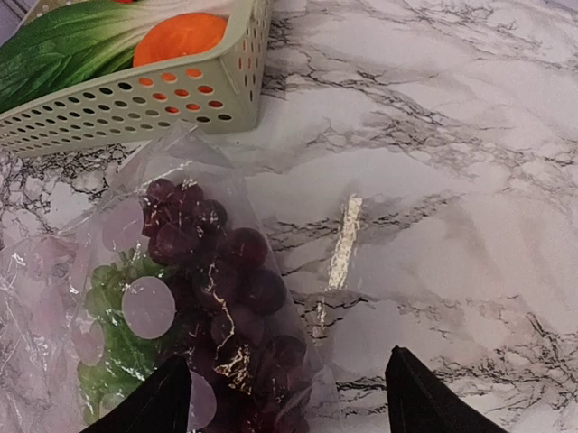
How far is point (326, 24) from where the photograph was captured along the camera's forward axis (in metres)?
0.226

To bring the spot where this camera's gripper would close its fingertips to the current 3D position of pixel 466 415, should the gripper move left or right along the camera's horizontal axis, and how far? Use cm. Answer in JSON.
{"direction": "right", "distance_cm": 4.1}

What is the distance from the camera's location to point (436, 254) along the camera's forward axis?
0.162 metres

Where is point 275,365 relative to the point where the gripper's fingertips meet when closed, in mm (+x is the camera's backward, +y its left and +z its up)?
(-20, 5, -9)

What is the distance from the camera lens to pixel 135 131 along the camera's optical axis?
0.203 meters

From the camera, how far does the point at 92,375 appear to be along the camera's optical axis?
113 millimetres

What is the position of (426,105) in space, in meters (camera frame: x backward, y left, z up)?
(-0.189, -0.099, 0.075)

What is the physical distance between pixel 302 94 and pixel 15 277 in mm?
305

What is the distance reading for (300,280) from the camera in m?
0.173

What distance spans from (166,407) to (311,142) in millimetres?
167

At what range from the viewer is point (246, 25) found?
128 millimetres

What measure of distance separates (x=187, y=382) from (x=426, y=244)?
0.466 feet

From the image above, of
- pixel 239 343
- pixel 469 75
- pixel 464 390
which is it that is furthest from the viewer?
pixel 469 75

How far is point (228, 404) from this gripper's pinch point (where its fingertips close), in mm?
31

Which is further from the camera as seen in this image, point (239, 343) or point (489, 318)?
point (489, 318)

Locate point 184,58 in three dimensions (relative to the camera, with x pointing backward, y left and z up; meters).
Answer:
(-0.129, 0.046, 0.073)

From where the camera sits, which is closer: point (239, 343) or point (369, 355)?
point (239, 343)

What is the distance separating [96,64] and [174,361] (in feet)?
0.696

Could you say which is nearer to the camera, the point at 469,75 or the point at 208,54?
the point at 208,54

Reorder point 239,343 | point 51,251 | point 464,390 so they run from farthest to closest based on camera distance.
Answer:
point 51,251, point 464,390, point 239,343

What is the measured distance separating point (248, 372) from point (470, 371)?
127 millimetres

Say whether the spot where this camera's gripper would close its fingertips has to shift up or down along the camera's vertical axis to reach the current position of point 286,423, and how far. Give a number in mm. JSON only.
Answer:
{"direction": "down", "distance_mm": 31}

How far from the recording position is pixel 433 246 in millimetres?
164

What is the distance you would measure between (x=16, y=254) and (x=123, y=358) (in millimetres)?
222

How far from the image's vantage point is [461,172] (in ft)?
0.564

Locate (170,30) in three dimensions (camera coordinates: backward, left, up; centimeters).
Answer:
(-17.2, 7.4, 12.2)

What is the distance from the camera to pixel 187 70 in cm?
14.0
